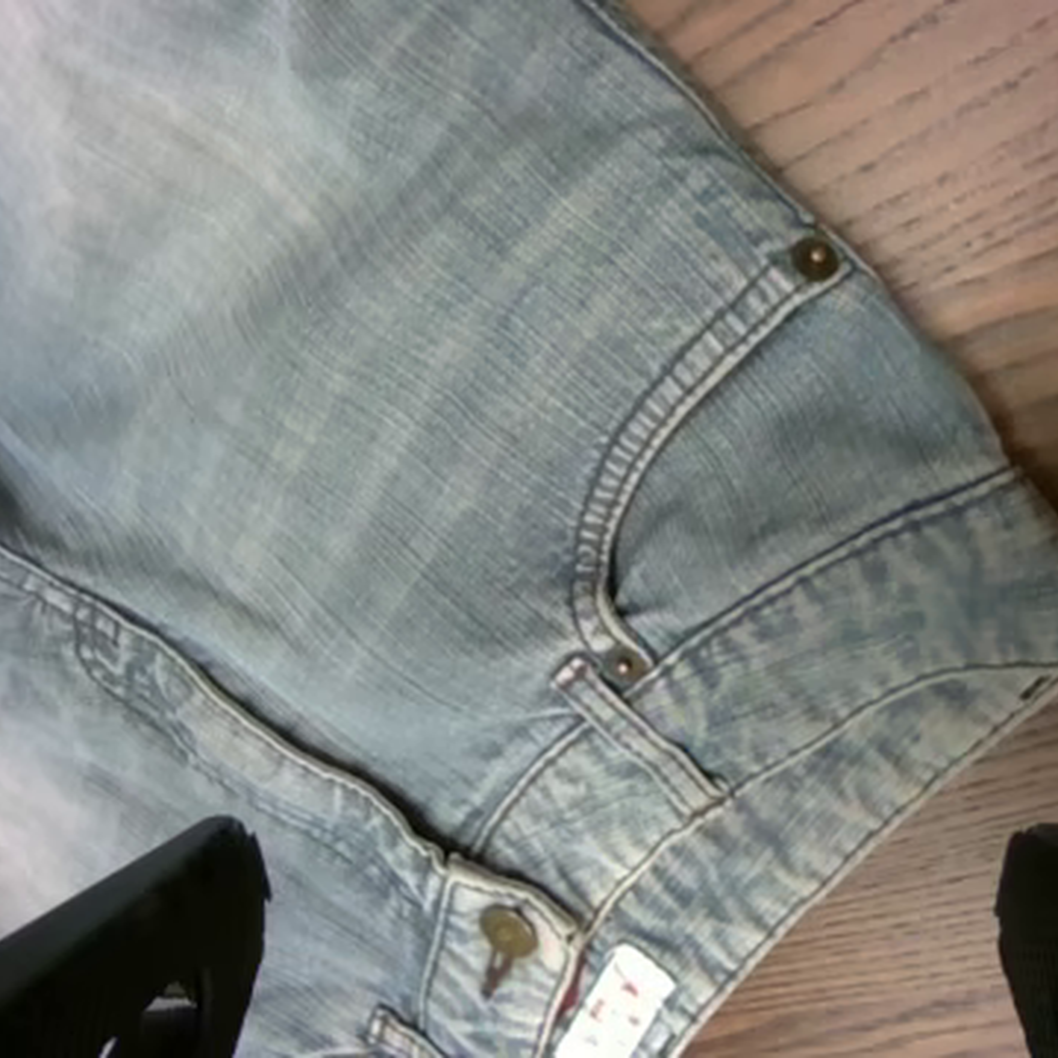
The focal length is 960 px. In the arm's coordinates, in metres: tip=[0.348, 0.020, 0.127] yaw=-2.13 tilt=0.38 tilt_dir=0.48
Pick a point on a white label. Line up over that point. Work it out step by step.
White label: pixel (633, 985)
Going straight down, the gripper lands at: (820, 550)
Gap right in the image ~ -0.044 m
Gap up in the image ~ -0.126 m
Image right, in the arm's axes = (cos(yaw), sin(yaw)) = (cos(-2.13), sin(-2.13)) = (-0.531, -0.848)
Image up, in the arm's axes = (-sin(yaw), cos(yaw)) = (0.848, -0.531)
Move = gap right * image right + gap up * image up = -0.044 * (-0.531, -0.848) + (-0.126) * (0.848, -0.531) = (-0.083, 0.104) m
Target = tip + move = (0.348, 0.020) + (-0.083, 0.104) = (0.265, 0.124) m
Length of the move = sqrt((-0.083)**2 + 0.104**2) = 0.133 m
Lined up already (within 0.02 m)? 0.133 >= 0.02, so no
